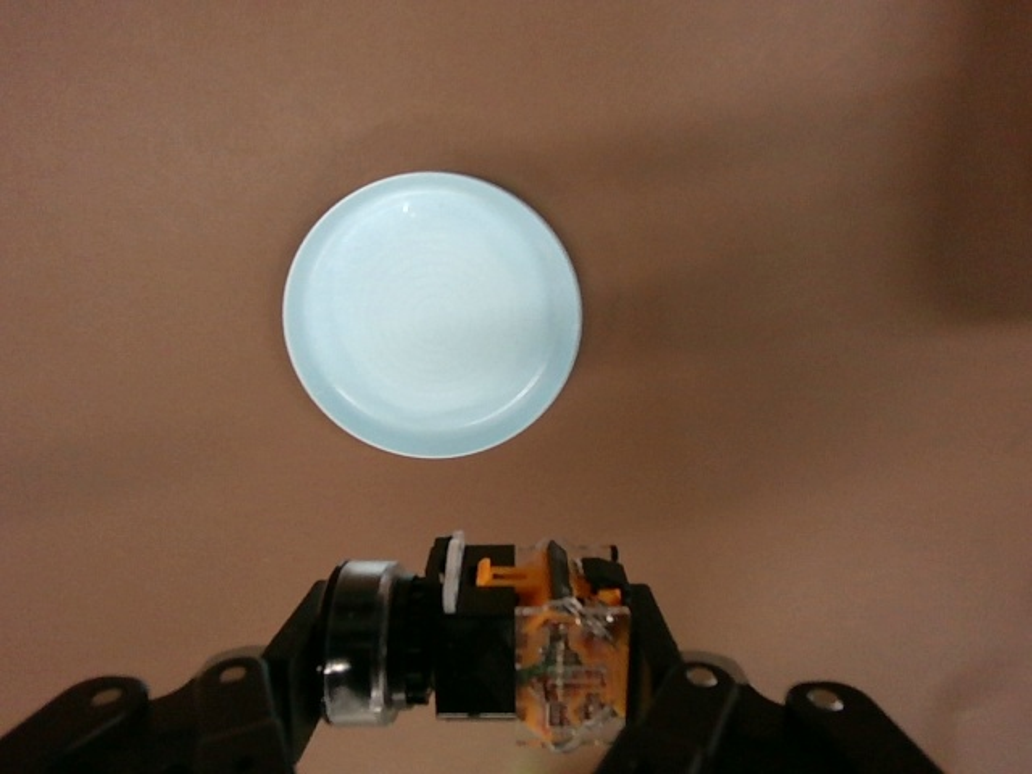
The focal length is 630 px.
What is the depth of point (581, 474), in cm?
46.9
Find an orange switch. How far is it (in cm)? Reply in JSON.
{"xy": [521, 653], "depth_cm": 12.8}
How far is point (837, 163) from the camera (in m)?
0.402
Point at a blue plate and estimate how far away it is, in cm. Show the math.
Location: (432, 315)
Edges: (282, 316), (581, 316)
Apparent size = 581 − 282 = 299 px
Real size ≈ 18.6 cm
Distance = focal length × real size ÷ apparent size = 630 × 18.6 ÷ 299 = 39.2 cm
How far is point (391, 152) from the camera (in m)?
0.372
